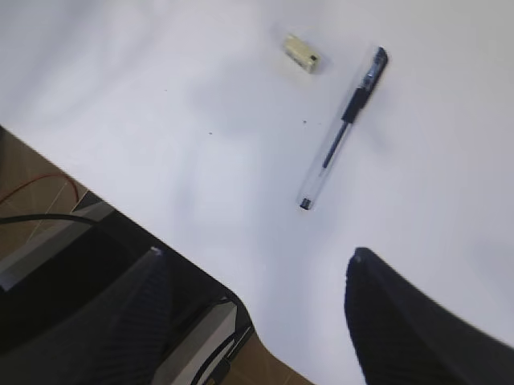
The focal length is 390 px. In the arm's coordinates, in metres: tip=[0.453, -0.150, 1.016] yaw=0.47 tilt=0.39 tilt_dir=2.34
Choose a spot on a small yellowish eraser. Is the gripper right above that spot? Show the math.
Small yellowish eraser: pixel (297, 50)
Spot straight below the gripper: (280, 191)
Error right in the picture ≈ 0.015 m
Error up in the picture ≈ 0.117 m
Picture right, in the arm's axes = (cos(yaw), sin(yaw)) = (cos(0.47), sin(0.47)) = (0.892, 0.453)
Picture up, in the arm's axes = (-sin(yaw), cos(yaw)) = (-0.453, 0.892)
Move = error right × picture right + error up × picture up = 0.015 × (0.892, 0.453) + 0.117 × (-0.453, 0.892) = (-0.040, 0.111) m
New position = tip + move = (0.453, -0.150) + (-0.040, 0.111) = (0.413, -0.039) m
Distance to move = √((-0.040)² + 0.111²) = 0.118 m
Lined up (within 0.02 m)? 0.118 ≥ 0.02, so no
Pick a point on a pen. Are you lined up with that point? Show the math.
Pen: pixel (363, 92)
Spot straight below the gripper: (280, 191)
Error right in the picture ≈ 0.069 m
Error up in the picture ≈ 0.084 m
Picture right, in the arm's axes = (cos(yaw), sin(yaw)) = (cos(0.47), sin(0.47)) = (0.892, 0.453)
Picture up, in the arm's axes = (-sin(yaw), cos(yaw)) = (-0.453, 0.892)
Move = error right × picture right + error up × picture up = 0.069 × (0.892, 0.453) + 0.084 × (-0.453, 0.892) = (0.023, 0.106) m
New position = tip + move = (0.453, -0.150) + (0.023, 0.106) = (0.476, -0.044) m
Distance to move = √(0.023² + 0.106²) = 0.108 m
Lined up (within 0.02 m)? 0.108 ≥ 0.02, so no
